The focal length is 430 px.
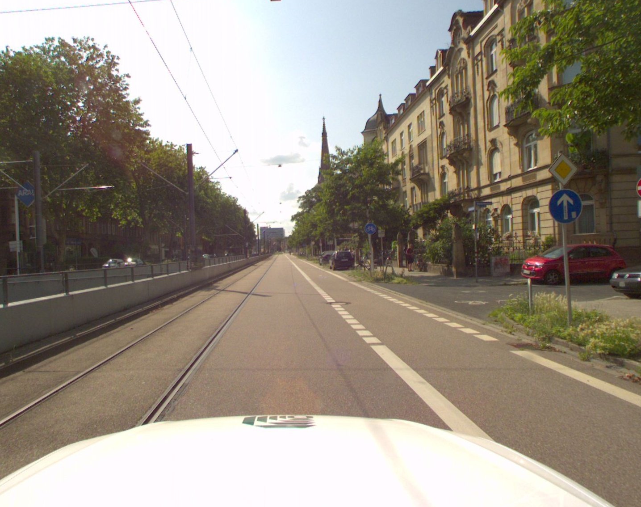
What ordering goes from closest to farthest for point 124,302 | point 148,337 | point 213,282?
point 148,337, point 124,302, point 213,282

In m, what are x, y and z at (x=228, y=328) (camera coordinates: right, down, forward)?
(-1.94, 1.53, 8.82)

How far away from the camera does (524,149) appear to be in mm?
26714

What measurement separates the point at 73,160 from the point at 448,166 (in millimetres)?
30101

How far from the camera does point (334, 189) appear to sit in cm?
2599

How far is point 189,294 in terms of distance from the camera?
1670 centimetres

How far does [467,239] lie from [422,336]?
16541mm

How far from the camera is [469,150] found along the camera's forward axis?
33125 mm

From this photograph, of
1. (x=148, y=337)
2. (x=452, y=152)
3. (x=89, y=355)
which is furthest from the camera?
(x=452, y=152)

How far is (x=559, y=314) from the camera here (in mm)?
8675

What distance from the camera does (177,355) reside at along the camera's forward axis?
636 cm

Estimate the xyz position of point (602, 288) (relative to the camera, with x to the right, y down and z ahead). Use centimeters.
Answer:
(949, 119, 1608)

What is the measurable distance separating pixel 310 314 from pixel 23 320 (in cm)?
610

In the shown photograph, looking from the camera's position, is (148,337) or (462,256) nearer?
(148,337)

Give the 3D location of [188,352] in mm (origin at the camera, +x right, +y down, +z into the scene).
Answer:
(-2106, 1544, 6602)

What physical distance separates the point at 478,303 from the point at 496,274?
9.92m

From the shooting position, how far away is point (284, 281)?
75.4 ft

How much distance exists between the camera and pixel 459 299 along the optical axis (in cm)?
1349

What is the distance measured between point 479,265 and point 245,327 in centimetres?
1621

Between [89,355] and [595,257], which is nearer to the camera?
[89,355]

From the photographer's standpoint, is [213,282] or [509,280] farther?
[213,282]

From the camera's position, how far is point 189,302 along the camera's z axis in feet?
45.6

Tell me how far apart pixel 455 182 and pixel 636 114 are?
30304 mm
